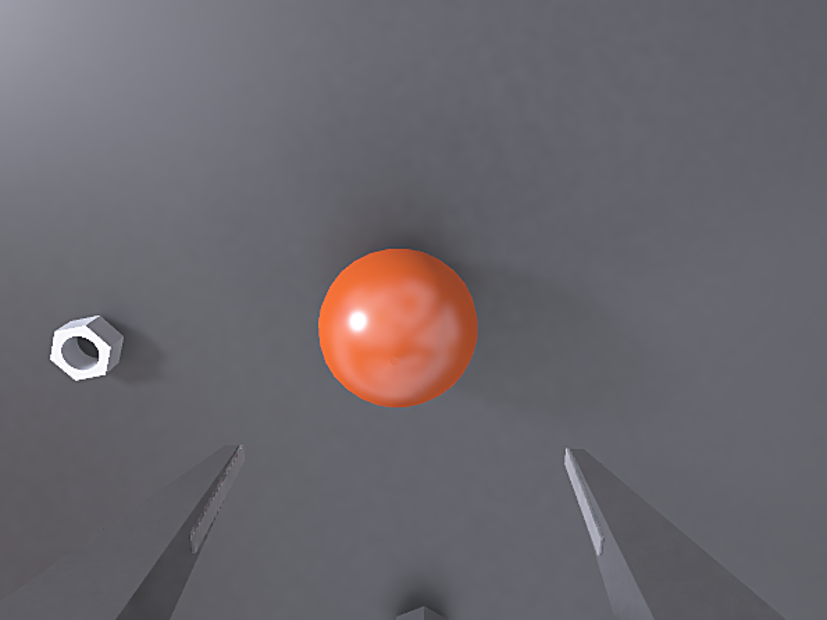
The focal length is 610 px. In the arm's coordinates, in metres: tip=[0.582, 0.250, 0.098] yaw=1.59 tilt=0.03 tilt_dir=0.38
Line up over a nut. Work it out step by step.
Nut: at (77, 357)
Going straight down, the gripper lands at: (408, 403)
Gap right in the image: about -0.102 m
Gap up in the image: about -0.004 m
Image right, in the arm's axes = (cos(yaw), sin(yaw)) = (cos(1.59), sin(1.59)) = (-0.019, 1.000)
Image up, in the arm's axes = (-sin(yaw), cos(yaw)) = (-1.000, -0.019)
Move = gap right * image right + gap up * image up = -0.102 * (-0.019, 1.000) + (-0.004) * (-1.000, -0.019) = (0.006, -0.102) m
Target = tip + move = (0.582, 0.250) + (0.006, -0.102) = (0.588, 0.148) m
Distance to move = sqrt(0.006^2 + (-0.102)^2) = 0.102 m
Lined up before the move (within 0.02 m)? 0.102 >= 0.02, so no
